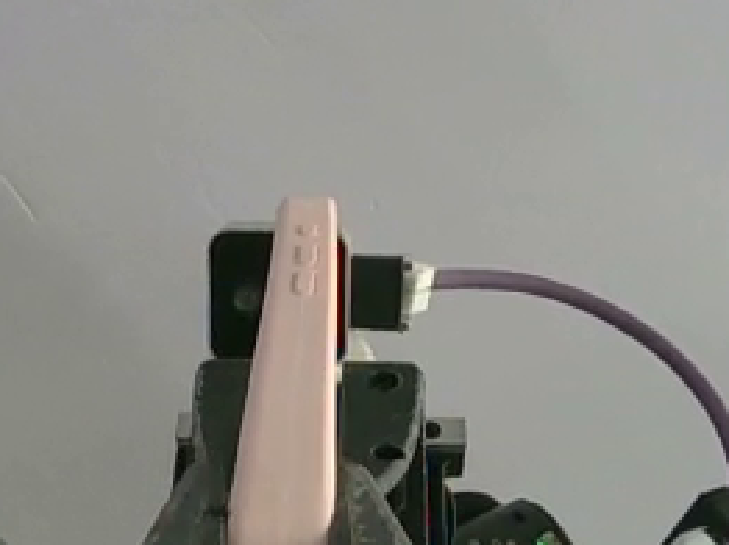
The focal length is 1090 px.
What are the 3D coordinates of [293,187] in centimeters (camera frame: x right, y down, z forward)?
(-5.3, -6.0, 79.6)

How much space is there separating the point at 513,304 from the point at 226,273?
0.52 metres

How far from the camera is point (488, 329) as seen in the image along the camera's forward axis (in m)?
0.82

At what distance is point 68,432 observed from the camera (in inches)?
32.08

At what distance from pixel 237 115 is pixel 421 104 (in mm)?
131

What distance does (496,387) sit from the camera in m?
0.83

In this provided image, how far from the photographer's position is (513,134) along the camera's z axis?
31.42 inches

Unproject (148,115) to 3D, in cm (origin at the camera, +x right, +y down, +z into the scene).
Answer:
(-15.5, -11.2, 78.2)

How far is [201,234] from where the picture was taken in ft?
2.62

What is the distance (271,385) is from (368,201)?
65.4 cm

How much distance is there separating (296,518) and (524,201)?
2.299 ft

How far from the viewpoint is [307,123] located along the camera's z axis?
2.590ft

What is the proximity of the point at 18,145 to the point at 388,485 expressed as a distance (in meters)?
0.61

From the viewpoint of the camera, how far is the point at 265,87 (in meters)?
0.78

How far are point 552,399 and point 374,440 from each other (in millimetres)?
595

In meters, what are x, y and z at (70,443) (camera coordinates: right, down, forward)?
(-0.225, 0.131, 0.817)

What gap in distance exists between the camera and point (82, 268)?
796 millimetres

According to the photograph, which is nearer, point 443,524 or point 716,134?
point 443,524

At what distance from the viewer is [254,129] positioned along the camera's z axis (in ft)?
2.59
